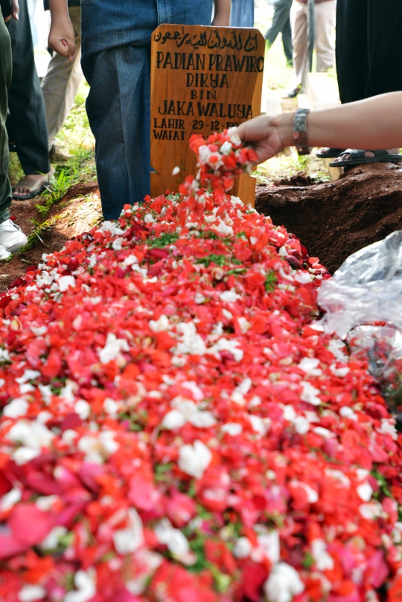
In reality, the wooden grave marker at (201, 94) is 0.26m wide.
